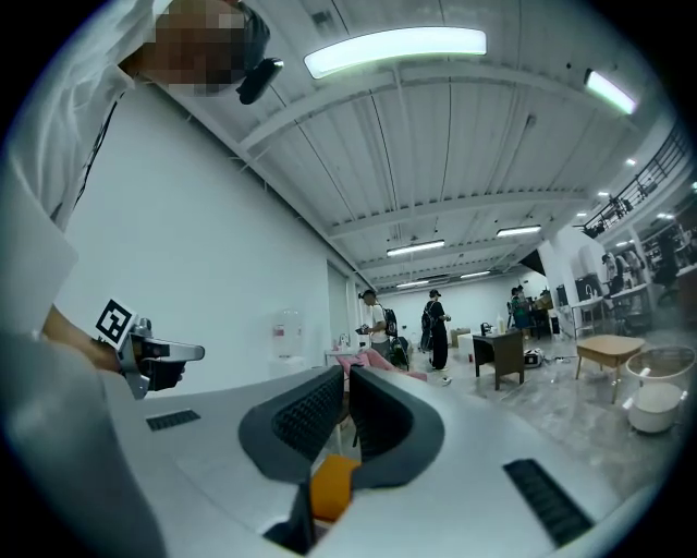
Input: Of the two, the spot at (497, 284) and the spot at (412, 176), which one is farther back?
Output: the spot at (497, 284)
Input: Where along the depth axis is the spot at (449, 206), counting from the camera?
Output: 2.27 m
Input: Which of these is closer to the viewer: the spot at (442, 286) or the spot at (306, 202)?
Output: the spot at (306, 202)
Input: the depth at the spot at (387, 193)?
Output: 2.21 m
